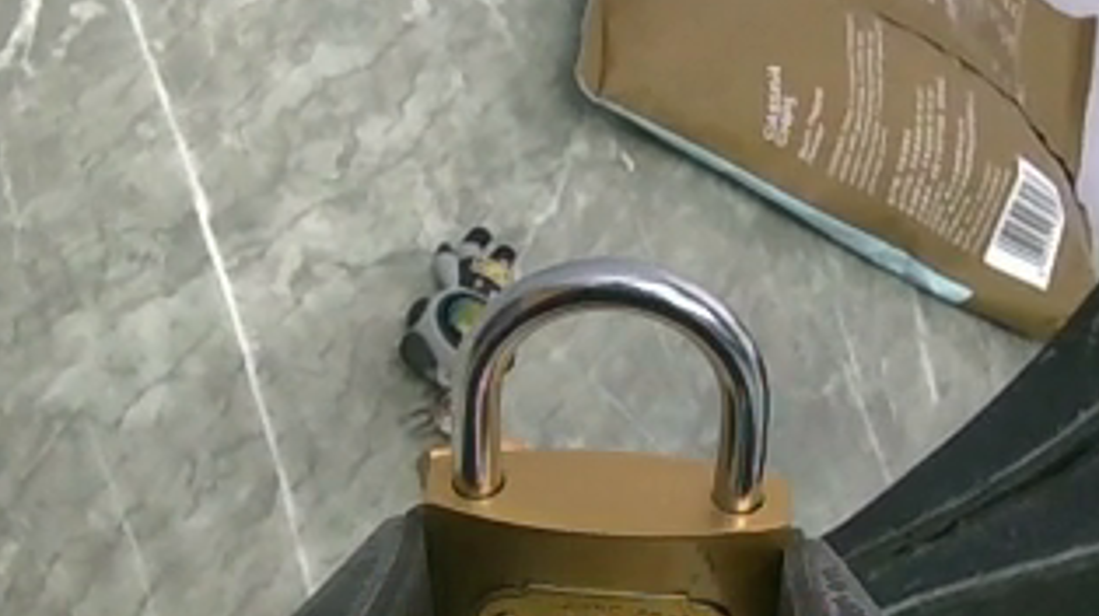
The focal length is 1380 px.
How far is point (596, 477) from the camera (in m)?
0.140
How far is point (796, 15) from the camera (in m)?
0.491
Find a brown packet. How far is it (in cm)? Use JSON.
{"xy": [796, 19], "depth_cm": 49.0}
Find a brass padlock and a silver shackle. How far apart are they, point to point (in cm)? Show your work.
Brass padlock: at (600, 579), depth ≈ 13.8 cm
Silver shackle: at (568, 288), depth ≈ 13.3 cm
Offset across the image ≈ 2.9 cm
Depth offset = 13.8 - 13.3 = 0.5 cm
Total distance = √(offset across the image² + depth offset²) = √(2.9² + 0.5²) = 2.9 cm
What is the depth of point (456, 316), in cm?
36.3
